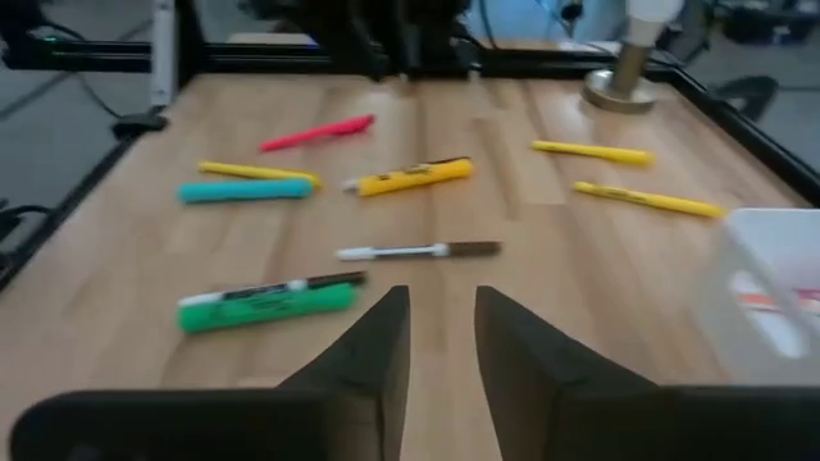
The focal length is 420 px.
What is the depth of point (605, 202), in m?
0.41
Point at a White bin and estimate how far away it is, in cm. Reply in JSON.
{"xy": [756, 309], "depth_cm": 24.8}
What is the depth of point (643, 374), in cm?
27.2
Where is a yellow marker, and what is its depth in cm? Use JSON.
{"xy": [433, 172], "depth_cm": 41.8}
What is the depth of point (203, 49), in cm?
59.4
